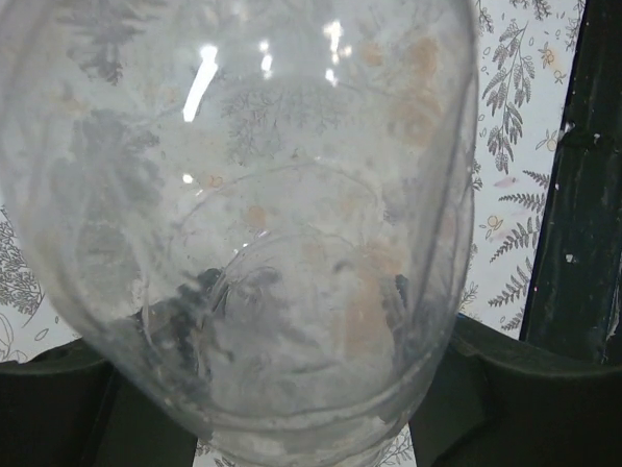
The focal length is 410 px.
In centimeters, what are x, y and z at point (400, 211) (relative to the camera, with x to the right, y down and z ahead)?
(5.4, -1.4, 24.8)

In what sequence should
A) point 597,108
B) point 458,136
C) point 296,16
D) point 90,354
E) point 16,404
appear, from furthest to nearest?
point 597,108 > point 458,136 > point 296,16 > point 90,354 > point 16,404

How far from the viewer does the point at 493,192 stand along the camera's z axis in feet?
0.924

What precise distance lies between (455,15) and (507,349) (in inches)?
10.40

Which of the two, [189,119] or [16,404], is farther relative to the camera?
[189,119]

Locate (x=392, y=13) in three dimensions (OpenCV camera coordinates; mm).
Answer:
(53, -144, 265)

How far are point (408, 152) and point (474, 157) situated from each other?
0.180 feet

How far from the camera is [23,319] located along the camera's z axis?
22.6 cm

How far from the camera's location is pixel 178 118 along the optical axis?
23.8 cm

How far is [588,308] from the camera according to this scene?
0.295 metres

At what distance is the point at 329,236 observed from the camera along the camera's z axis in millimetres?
234

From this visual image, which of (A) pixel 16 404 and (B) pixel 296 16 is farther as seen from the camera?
(B) pixel 296 16

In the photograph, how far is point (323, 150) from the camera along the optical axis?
244 mm

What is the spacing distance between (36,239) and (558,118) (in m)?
0.351

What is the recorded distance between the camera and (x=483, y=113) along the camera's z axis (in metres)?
0.281

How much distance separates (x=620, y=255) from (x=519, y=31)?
0.588 ft

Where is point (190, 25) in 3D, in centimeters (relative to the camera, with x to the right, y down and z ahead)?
(-7.2, -12.4, 24.1)

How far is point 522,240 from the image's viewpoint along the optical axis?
0.285 m

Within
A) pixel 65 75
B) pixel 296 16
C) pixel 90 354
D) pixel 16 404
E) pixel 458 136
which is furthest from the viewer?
pixel 458 136

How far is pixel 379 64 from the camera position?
260 millimetres

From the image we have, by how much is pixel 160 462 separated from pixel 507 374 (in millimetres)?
82

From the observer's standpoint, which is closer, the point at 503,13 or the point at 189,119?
the point at 189,119

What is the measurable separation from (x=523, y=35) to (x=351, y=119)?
150mm
